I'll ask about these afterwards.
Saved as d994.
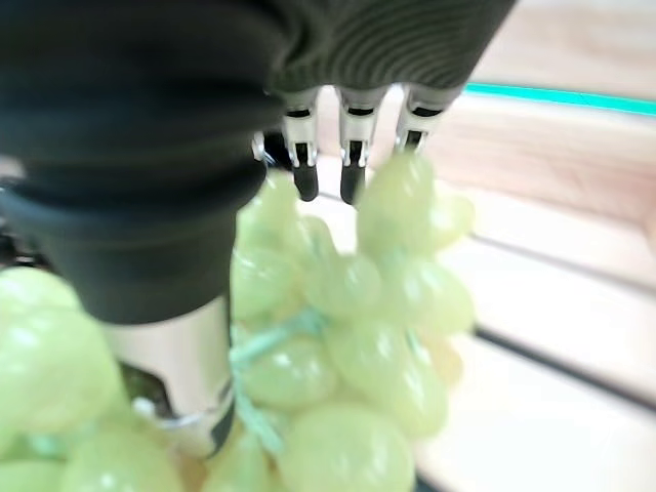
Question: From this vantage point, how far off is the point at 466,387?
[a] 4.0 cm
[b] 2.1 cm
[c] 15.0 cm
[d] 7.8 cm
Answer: c

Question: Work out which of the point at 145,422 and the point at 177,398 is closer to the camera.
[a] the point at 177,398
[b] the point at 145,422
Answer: a

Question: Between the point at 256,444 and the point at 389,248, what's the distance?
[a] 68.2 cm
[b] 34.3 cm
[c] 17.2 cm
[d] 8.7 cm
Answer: d

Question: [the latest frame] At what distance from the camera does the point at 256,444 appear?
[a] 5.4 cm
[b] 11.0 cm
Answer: b

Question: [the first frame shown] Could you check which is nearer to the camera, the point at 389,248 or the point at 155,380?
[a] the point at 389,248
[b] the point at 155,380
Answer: b

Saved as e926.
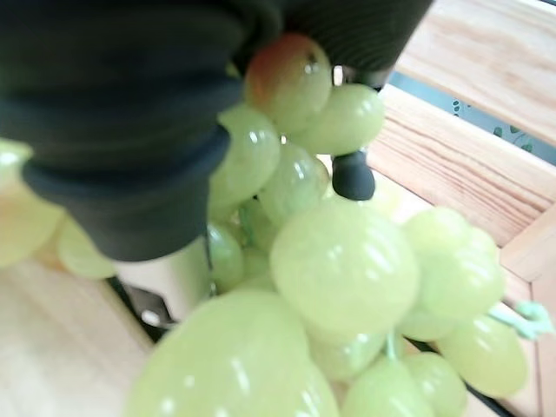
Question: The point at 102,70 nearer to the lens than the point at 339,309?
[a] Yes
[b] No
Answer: a

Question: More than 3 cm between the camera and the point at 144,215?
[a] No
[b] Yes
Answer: b

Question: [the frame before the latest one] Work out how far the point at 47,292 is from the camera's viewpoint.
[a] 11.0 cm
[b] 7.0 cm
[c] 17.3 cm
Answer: a

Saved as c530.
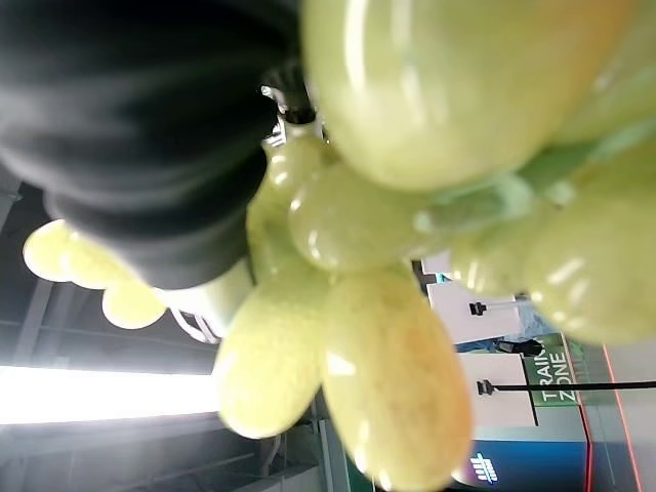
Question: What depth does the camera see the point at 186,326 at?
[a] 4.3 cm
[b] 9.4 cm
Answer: b

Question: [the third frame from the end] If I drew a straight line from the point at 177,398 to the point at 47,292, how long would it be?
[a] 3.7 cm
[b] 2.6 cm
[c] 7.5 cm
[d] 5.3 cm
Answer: c

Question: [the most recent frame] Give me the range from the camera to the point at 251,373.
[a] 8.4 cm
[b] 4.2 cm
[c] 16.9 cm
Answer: a

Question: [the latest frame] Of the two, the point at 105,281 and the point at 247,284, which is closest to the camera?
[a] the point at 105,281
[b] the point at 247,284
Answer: b

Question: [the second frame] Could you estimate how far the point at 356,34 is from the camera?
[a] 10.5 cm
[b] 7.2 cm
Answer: b

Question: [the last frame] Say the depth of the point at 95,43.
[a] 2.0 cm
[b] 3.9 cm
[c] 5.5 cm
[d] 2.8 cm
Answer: b

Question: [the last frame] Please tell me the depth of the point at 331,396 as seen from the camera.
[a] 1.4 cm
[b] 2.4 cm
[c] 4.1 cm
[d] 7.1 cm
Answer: d

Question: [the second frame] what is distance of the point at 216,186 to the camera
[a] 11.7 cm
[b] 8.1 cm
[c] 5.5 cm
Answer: b

